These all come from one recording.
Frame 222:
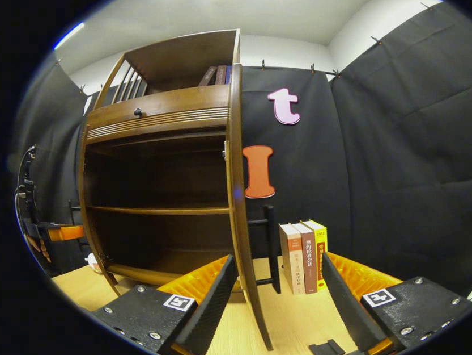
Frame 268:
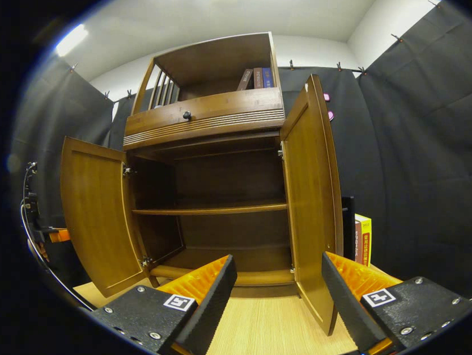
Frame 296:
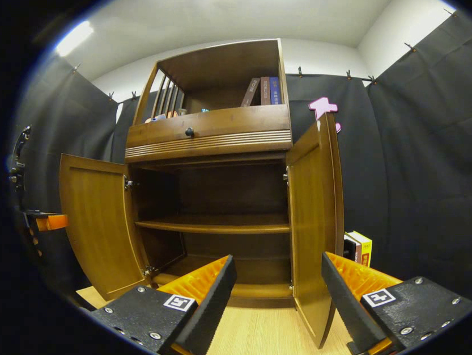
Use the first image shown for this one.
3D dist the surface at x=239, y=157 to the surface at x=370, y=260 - 1.16 m.
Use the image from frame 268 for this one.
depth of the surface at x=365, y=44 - 1.25 m.
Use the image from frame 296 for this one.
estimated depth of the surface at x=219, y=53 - 0.68 m.
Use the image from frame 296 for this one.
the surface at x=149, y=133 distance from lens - 0.56 m.
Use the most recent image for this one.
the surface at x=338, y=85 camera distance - 1.02 m.
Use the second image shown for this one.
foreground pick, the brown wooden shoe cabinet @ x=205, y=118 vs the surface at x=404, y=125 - The brown wooden shoe cabinet @ x=205, y=118.
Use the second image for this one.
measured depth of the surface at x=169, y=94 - 0.95 m.
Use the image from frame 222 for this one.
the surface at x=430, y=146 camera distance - 0.42 m.
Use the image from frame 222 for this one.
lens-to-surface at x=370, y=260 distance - 0.77 m.
